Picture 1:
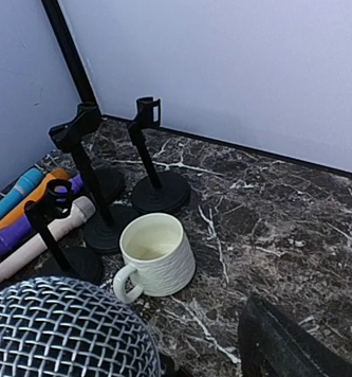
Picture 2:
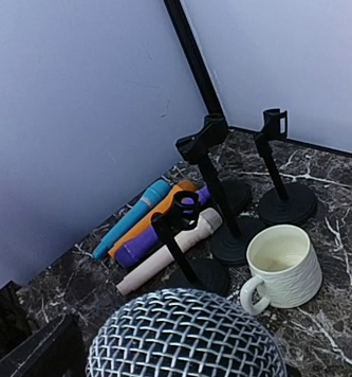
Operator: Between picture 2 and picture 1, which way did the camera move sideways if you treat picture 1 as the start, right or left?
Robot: left
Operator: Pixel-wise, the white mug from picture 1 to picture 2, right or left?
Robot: right
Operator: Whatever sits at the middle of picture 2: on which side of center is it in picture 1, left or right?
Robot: left
